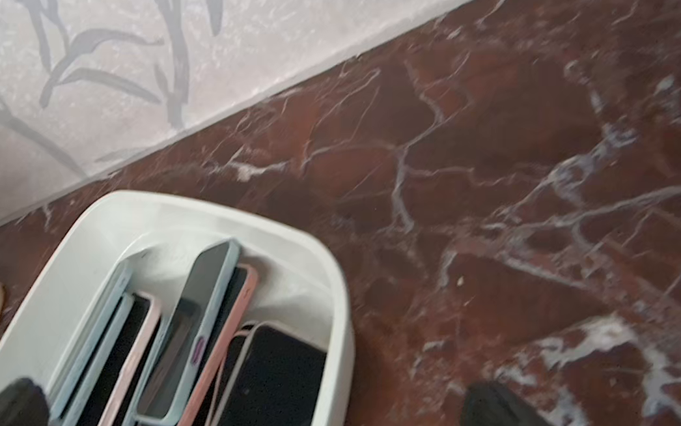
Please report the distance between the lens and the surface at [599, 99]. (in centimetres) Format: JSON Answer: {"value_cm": 39}
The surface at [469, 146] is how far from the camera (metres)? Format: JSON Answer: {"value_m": 0.41}
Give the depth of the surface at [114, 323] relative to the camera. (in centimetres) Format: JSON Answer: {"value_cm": 42}
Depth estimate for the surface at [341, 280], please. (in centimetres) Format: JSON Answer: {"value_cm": 31}
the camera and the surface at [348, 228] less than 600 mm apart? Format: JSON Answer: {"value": true}
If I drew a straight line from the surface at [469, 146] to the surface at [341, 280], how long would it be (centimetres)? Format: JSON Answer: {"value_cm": 18}
